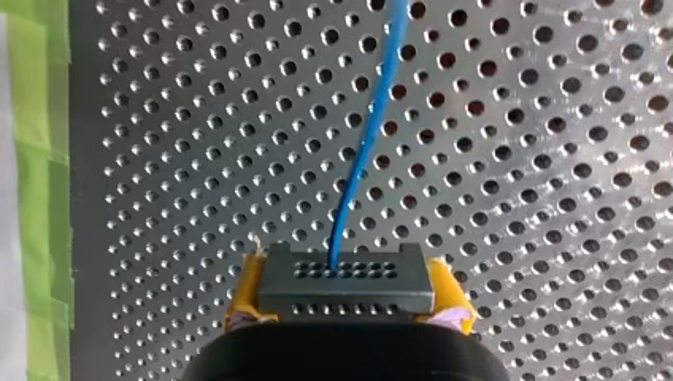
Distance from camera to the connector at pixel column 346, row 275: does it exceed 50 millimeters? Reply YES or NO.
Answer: YES
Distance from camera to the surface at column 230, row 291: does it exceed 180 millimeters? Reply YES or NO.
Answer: YES
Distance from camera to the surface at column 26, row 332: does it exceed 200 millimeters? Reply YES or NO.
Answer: YES
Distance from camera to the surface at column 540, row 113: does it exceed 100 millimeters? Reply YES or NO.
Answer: YES
